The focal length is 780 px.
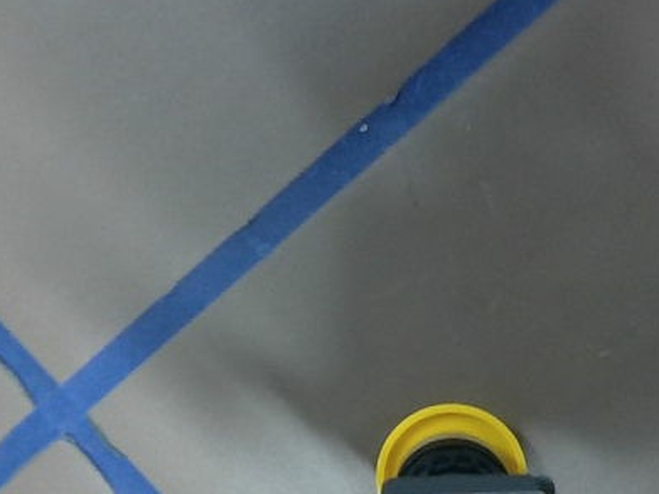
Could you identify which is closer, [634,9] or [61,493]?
[634,9]

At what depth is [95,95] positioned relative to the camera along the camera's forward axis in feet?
0.692

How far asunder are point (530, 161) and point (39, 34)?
0.129 meters

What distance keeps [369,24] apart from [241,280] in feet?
0.241

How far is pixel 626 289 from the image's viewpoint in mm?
198

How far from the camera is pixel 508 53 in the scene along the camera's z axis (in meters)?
0.198

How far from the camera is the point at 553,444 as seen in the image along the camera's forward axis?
7.98 inches

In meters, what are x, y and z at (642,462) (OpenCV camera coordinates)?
(0.084, 0.058, 0.200)

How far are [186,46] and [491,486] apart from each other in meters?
0.132

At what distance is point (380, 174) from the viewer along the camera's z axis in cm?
20.4

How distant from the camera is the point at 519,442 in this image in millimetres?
204

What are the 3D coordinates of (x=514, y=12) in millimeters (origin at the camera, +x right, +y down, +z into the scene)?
(46, -59, 197)

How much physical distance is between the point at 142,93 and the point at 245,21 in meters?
0.032

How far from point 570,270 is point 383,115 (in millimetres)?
63

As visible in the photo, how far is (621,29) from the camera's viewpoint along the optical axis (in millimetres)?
194

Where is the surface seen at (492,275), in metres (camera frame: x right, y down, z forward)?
(0.043, 0.007, 0.202)

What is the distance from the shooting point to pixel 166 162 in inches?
8.26

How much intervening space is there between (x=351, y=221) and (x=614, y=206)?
0.068 m

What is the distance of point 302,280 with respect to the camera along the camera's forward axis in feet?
0.681

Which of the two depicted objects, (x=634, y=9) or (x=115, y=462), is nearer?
(x=634, y=9)
